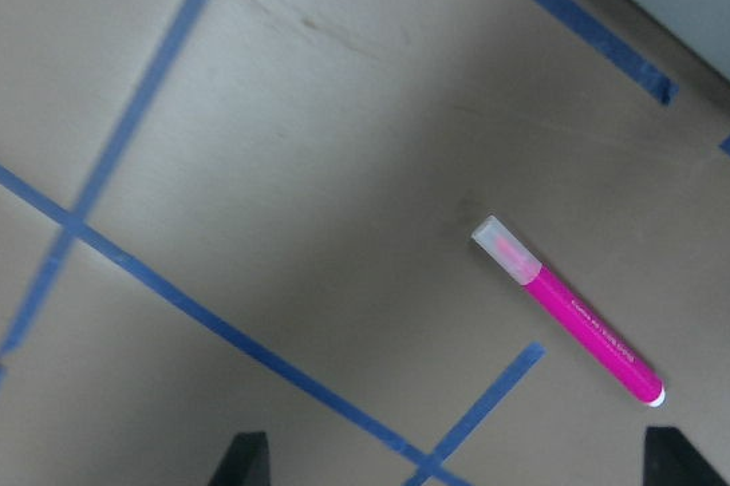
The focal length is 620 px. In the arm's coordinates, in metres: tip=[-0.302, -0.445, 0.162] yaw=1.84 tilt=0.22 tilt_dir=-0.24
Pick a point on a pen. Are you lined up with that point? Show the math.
Pen: pixel (572, 327)
Where the gripper would land: (463, 237)
Error right in the image ≈ 0.056 m
Error up in the image ≈ -0.045 m
Image right, in the arm's axes = (cos(yaw), sin(yaw)) = (cos(1.84), sin(1.84)) = (-0.266, 0.964)
Image up, in the arm's axes = (-sin(yaw), cos(yaw)) = (-0.964, -0.266)
Move = error right × image right + error up × image up = 0.056 × (-0.266, 0.964) + (-0.045) × (-0.964, -0.266) = (0.028, 0.066) m
New position = tip + move = (-0.302, -0.445) + (0.028, 0.066) = (-0.274, -0.379) m
Distance to move = √(0.028² + 0.066²) = 0.072 m
Lined up (within 0.02 m)? 0.072 ≥ 0.02, so no
